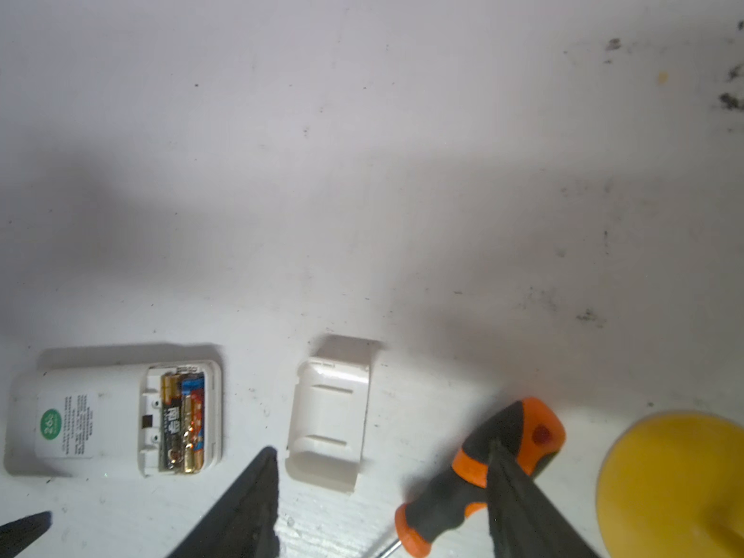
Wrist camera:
Prompt: Would a robot that believes the round green sticker at (51, 422) is further left than the screwdriver at (526, 428) in this view be mistaken?
Response: no

Prompt: Gripper shoves the round green sticker at (51, 422) sideways, camera view: which way does it go, left or right?
Response: left

Prompt: In the camera's view, would moving the gripper a little to the right bring it sideways nearer to the screwdriver at (526, 428)?
Response: yes

